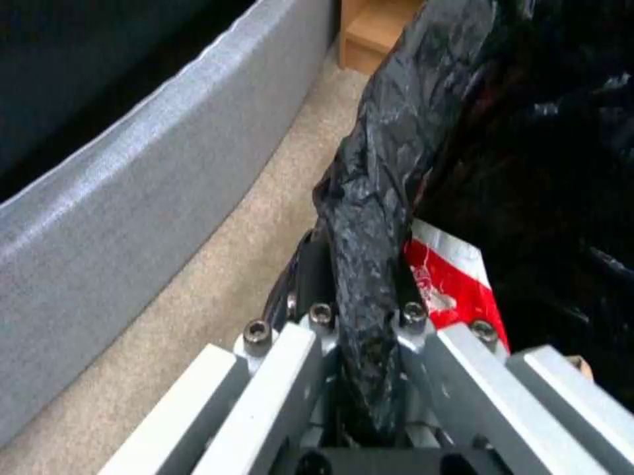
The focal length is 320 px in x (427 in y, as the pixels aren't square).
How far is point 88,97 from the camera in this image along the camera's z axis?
1.063ft

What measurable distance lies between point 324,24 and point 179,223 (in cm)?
42.5

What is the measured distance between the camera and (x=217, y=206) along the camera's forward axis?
1.592 ft

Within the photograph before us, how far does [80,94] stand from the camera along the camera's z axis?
0.317 m

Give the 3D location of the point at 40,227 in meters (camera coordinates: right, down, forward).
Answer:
(-0.261, -0.007, 0.299)

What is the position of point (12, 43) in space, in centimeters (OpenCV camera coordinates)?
(-25.1, -12.0, 26.1)

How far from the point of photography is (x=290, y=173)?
0.568 meters

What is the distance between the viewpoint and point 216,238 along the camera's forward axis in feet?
1.647

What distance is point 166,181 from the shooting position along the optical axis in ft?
1.284

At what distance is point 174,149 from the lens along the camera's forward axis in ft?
1.258

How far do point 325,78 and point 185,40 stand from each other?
352 millimetres

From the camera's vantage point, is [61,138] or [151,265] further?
[151,265]

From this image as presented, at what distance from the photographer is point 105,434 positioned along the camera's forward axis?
0.374m

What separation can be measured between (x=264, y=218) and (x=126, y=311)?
0.218 metres

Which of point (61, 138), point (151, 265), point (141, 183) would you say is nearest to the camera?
point (61, 138)

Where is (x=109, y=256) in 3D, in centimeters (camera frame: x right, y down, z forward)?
(-23.9, 1.7, 36.7)

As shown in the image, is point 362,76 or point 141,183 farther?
point 362,76

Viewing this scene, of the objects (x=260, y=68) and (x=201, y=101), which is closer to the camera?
(x=201, y=101)

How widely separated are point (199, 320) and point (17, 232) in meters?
0.210

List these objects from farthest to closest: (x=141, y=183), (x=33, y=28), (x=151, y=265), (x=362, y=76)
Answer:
(x=362, y=76) > (x=151, y=265) > (x=141, y=183) > (x=33, y=28)

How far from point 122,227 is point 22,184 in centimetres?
9.1

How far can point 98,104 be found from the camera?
333 millimetres

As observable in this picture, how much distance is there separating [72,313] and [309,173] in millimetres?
369
